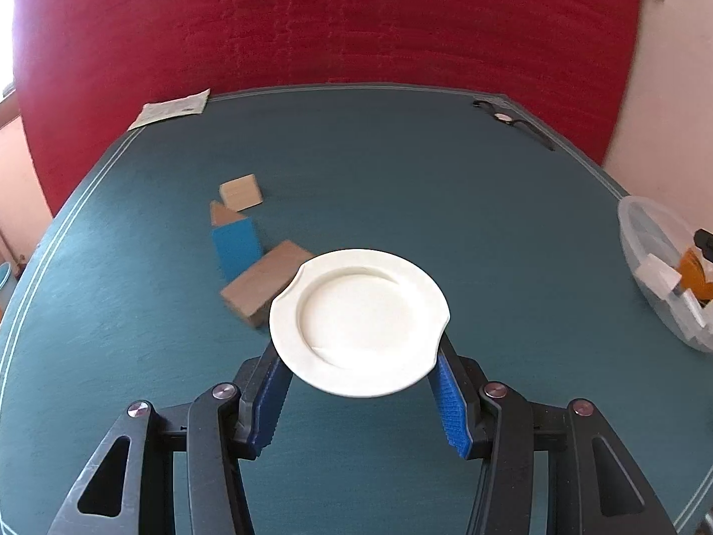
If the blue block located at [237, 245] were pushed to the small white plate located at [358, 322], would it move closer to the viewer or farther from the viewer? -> closer
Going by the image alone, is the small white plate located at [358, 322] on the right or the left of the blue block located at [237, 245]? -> right
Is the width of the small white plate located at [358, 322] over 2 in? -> yes
